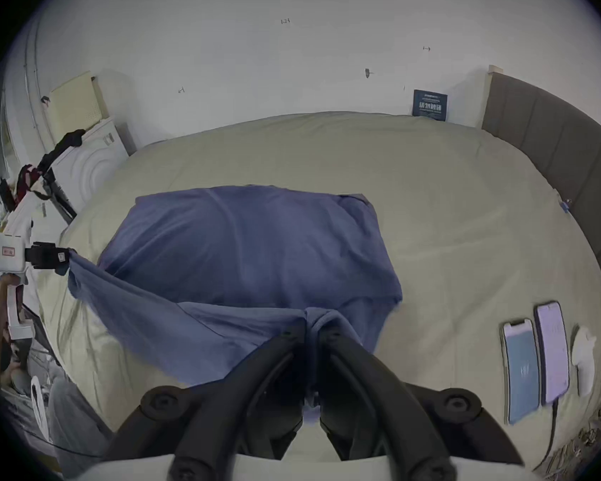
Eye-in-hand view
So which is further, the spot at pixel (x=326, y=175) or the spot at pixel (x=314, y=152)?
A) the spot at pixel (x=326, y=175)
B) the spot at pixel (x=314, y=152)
B

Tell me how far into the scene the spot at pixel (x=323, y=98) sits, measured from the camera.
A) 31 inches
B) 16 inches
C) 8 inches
A

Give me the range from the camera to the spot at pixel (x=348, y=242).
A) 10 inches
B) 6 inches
A

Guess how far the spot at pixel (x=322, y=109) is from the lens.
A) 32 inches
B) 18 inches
A

